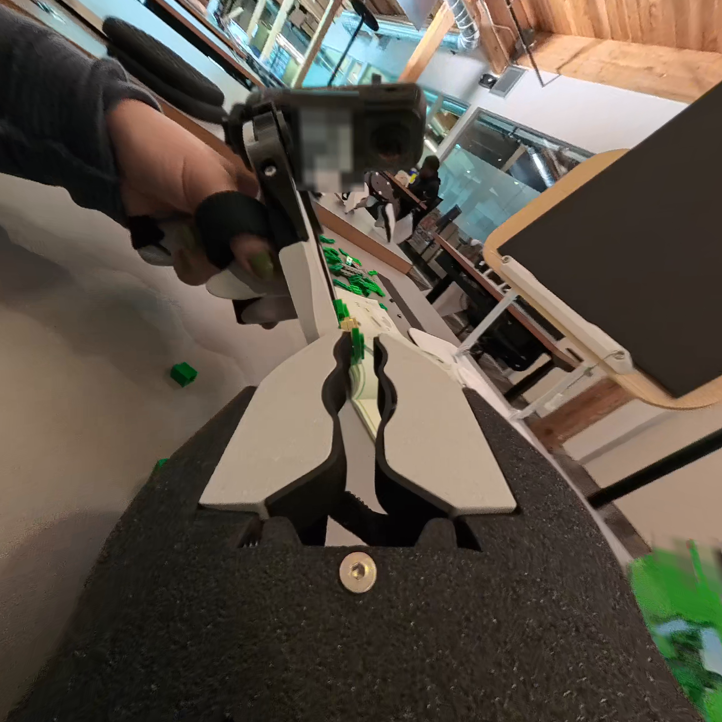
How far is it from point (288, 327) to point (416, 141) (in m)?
0.173

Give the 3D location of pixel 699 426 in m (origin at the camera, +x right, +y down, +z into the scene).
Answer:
(2.826, 0.539, 2.614)

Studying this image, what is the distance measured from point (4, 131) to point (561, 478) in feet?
0.857

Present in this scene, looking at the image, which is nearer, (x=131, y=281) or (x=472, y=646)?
(x=472, y=646)

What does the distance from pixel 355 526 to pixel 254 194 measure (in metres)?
0.202

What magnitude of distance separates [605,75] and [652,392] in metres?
5.339

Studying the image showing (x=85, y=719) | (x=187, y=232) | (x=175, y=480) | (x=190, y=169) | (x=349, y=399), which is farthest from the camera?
(x=349, y=399)

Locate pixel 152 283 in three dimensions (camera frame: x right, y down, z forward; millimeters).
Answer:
(-145, -54, 213)

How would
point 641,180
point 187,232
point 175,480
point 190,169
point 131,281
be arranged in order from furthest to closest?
point 641,180 → point 131,281 → point 187,232 → point 190,169 → point 175,480

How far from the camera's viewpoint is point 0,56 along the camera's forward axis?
0.133 meters

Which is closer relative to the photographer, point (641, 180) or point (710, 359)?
point (710, 359)

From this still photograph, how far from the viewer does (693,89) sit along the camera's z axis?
2994 mm

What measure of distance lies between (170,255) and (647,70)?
17.687 feet

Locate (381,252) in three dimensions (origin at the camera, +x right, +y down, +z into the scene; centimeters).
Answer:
(4.6, -25.5, 72.1)

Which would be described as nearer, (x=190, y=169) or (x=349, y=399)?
(x=190, y=169)

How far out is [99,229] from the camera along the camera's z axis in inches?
8.56

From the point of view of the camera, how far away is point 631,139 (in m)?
3.329

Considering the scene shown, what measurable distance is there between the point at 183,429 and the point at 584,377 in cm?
365.3

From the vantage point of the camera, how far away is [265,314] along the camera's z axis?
18.5cm

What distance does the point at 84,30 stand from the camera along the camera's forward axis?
0.417 meters

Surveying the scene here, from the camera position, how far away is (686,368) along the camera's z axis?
0.309 m

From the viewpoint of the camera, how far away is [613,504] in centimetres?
294.6

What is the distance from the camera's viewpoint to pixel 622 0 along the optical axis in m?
3.125
